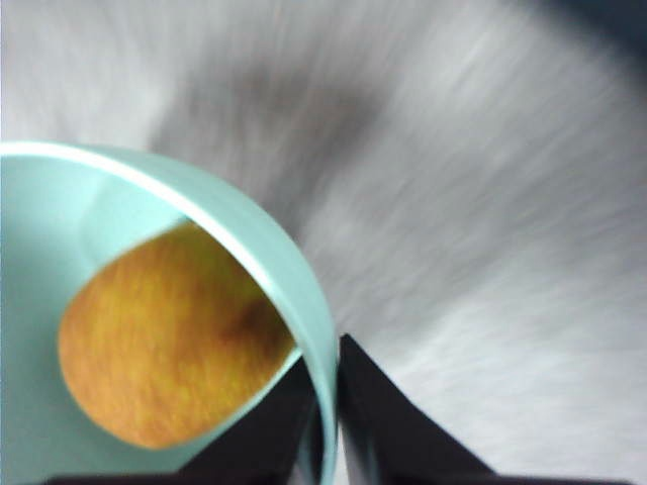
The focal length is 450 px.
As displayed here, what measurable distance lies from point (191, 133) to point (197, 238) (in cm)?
5.0

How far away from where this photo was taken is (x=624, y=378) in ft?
0.52

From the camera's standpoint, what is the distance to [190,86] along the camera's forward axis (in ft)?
0.51

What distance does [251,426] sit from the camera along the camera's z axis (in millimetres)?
78

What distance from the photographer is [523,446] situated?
175mm

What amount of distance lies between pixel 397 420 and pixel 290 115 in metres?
0.11

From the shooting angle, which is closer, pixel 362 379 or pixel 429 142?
pixel 362 379

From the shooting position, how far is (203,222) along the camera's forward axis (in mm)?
87

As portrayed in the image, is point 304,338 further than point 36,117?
No

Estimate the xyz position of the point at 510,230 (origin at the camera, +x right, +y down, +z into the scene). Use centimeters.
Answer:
(5.8, -0.3, 15.0)

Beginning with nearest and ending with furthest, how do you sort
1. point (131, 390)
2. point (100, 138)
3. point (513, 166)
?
point (131, 390)
point (513, 166)
point (100, 138)

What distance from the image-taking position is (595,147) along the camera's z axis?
0.14 metres

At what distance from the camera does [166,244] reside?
0.13m

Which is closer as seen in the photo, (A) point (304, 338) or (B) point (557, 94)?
(A) point (304, 338)

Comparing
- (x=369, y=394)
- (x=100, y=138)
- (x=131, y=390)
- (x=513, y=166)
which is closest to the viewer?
(x=369, y=394)

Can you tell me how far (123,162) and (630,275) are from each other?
5.93 inches

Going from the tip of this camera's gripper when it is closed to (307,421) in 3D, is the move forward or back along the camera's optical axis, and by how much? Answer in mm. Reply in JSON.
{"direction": "back", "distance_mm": 41}

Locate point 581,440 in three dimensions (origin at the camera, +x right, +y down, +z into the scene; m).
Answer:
(0.093, 0.074, 0.170)

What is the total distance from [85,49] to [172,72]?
3.3 centimetres

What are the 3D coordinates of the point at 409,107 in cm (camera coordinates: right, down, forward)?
(2.5, -4.2, 14.3)

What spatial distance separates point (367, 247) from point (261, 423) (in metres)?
0.09

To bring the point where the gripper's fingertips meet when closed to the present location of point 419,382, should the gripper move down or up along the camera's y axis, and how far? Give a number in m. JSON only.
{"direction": "down", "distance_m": 0.025}

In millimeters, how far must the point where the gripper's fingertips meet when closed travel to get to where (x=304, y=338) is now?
35

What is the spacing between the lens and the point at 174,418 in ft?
0.41

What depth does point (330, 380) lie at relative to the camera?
0.09m

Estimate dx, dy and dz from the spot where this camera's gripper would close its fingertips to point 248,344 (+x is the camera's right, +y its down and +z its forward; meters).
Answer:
(-0.024, -0.001, 0.002)

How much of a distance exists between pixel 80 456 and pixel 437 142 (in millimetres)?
153
